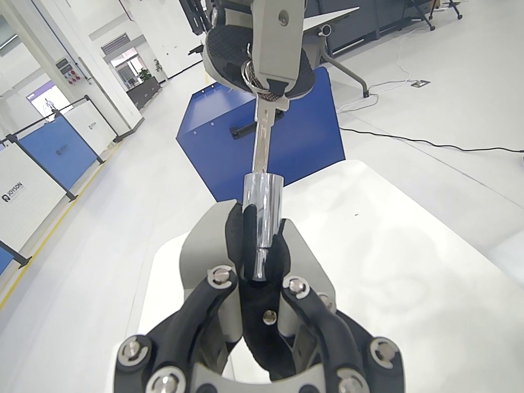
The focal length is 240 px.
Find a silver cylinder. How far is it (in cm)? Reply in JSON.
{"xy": [262, 188], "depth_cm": 11.0}
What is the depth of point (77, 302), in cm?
170.7
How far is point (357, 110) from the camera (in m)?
2.17
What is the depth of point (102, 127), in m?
5.31
